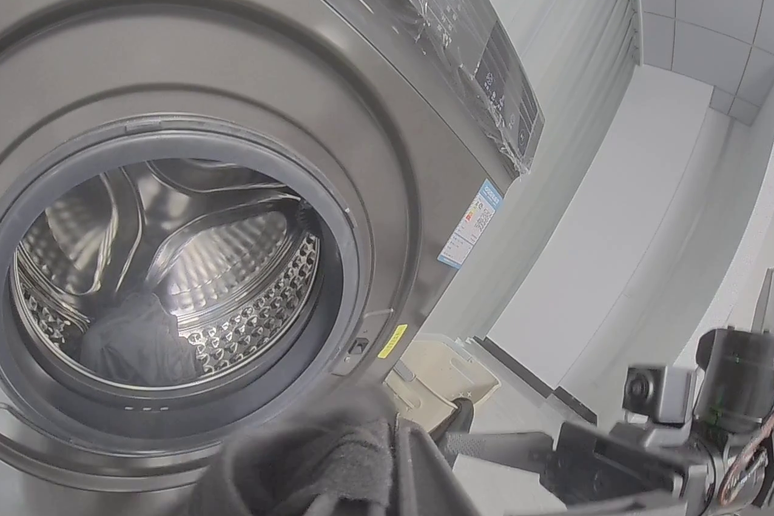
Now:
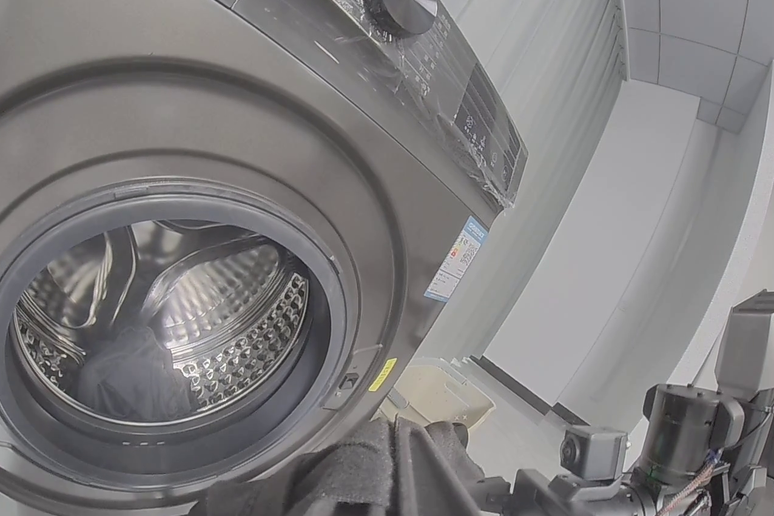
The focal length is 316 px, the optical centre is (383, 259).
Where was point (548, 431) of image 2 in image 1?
[549, 414]
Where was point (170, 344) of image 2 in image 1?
[175, 312]
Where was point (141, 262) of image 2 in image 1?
[146, 226]
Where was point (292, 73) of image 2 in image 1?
[314, 11]
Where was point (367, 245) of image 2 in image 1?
[383, 201]
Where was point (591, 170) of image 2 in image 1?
[601, 154]
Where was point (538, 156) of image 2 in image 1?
[551, 131]
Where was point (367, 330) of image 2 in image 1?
[378, 293]
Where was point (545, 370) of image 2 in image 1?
[548, 353]
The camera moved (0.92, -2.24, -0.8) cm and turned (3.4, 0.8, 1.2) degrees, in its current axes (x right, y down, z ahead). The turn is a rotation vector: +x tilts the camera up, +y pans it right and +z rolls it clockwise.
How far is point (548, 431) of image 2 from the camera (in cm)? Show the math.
Match in image 1: (549, 414)
Lens distortion: too large to triangulate
Depth by eye ~ 181.1 cm
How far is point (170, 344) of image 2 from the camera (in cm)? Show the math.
Match in image 1: (175, 312)
Lens distortion: too large to triangulate
Depth by eye ~ 43.7 cm
